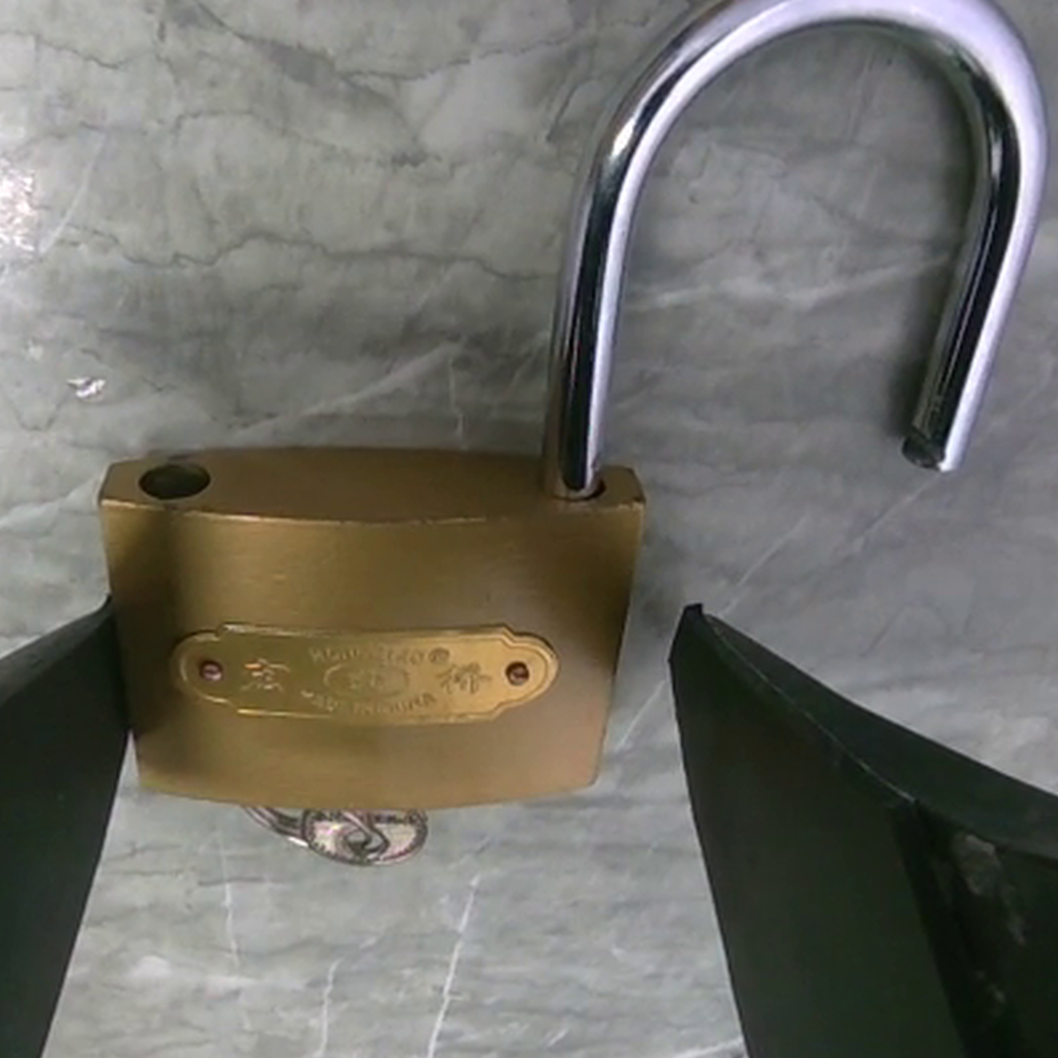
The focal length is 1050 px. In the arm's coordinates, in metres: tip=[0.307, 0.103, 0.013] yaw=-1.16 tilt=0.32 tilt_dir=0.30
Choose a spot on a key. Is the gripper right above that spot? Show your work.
Key: pixel (338, 830)
Spot straight below the gripper: (399, 634)
Error right in the image ≈ -0.010 m
Error up in the image ≈ -0.036 m
Image right, in the arm's axes = (cos(yaw), sin(yaw)) = (cos(-1.16), sin(-1.16)) = (0.399, -0.917)
Image up, in the arm's axes = (-sin(yaw), cos(yaw)) = (0.917, 0.399)
Move = error right × image right + error up × image up = -0.010 × (0.399, -0.917) + (-0.036) × (0.917, 0.399) = (-0.037, -0.005) m
Target = tip + move = (0.307, 0.103) + (-0.037, -0.005) = (0.270, 0.098) m
Length of the move = √((-0.037)² + (-0.005)²) = 0.037 m
Lined up (within 0.02 m)? 0.037 ≥ 0.02, so no
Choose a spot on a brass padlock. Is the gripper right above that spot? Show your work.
Brass padlock: pixel (365, 644)
Spot straight below the gripper: (399, 634)
Error right in the image ≈ -0.004 m
Error up in the image ≈ 0.011 m
Image right, in the arm's axes = (cos(yaw), sin(yaw)) = (cos(-1.16), sin(-1.16)) = (0.399, -0.917)
Image up, in the arm's axes = (-sin(yaw), cos(yaw)) = (0.917, 0.399)
Move = error right × image right + error up × image up = -0.004 × (0.399, -0.917) + 0.011 × (0.917, 0.399) = (0.008, 0.008) m
Target = tip + move = (0.307, 0.103) + (0.008, 0.008) = (0.315, 0.111) m
Length of the move = √(0.008² + 0.008²) = 0.011 m
Lined up (within 0.02 m)? 0.011 < 0.02, so yes
